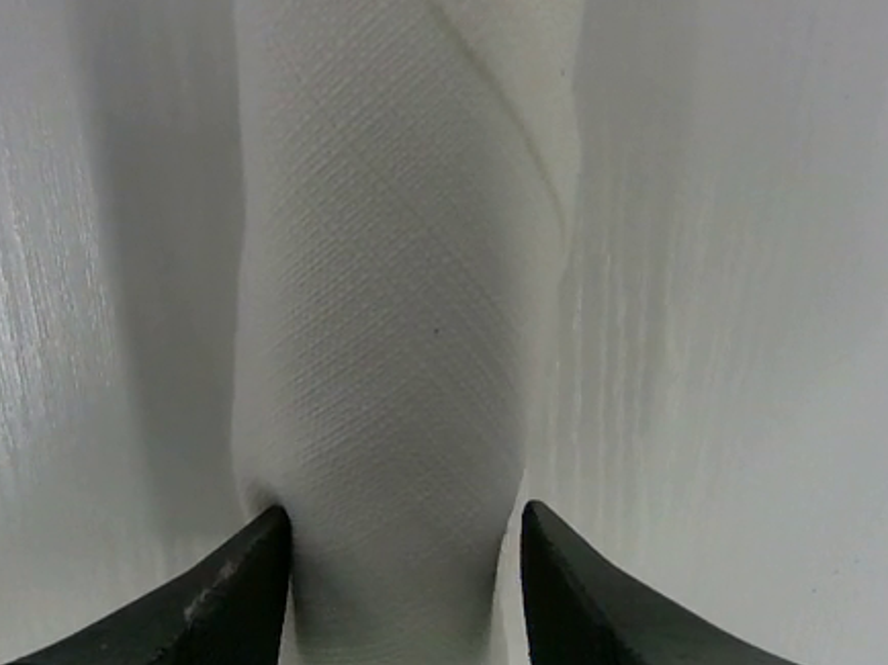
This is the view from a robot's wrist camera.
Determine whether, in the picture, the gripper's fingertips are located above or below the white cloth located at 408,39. Below.
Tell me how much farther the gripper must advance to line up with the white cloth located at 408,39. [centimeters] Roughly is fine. 2 centimeters.
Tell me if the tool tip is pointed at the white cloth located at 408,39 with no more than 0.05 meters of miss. No.
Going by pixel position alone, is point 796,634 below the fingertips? Yes.
